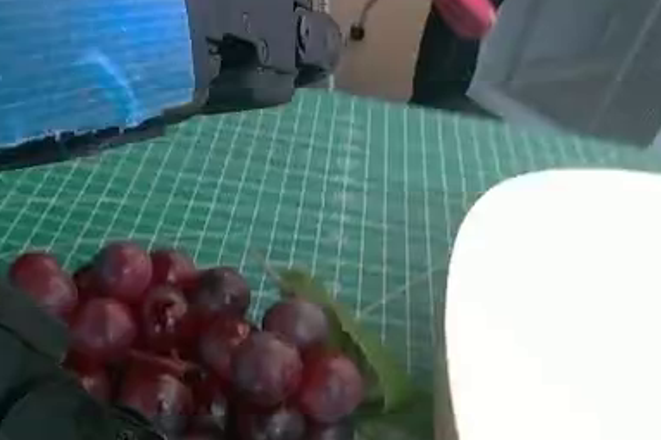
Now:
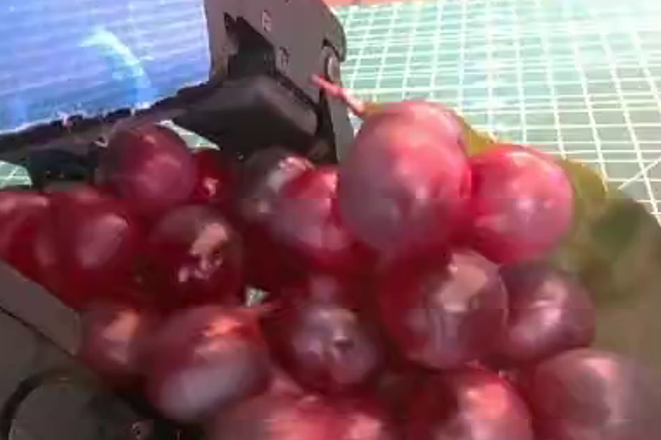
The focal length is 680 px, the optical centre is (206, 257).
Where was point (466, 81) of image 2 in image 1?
[330, 173]
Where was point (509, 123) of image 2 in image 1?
[355, 216]
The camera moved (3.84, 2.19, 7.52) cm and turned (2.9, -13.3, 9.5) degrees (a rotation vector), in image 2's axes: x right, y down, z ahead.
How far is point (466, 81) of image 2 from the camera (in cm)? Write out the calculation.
Match in image 1: (330, 173)
Lens distortion: small
Without the rotation = (330, 173) rotated by (-2.9, 13.3, -9.5) degrees = (487, 169)
Shift in y = 169 - 81 = 88 px
Pixels from centre = 169 - 257 = -88 px
Depth = (focal length * move down - pixels from centre * move ahead) / shift = (680 * 2.19 - (-88) * 7.52) / 88 = (1489.2 - (-661.76)) / 88 = 2150.96 / 88 = 24.4 cm
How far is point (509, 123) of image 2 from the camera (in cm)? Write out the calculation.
Match in image 1: (355, 216)
Lens distortion: small
Without the rotation = (355, 216) rotated by (-2.9, 13.3, -9.5) degrees = (524, 209)
Shift in y = 209 - 123 = 86 px
Pixels from centre = 209 - 257 = -48 px
Depth = (focal length * move down - pixels from centre * move ahead) / shift = (680 * 2.19 - (-48) * 7.52) / 86 = (1489.2 - (-360.96)) / 86 = 1850.16 / 86 = 21.5 cm
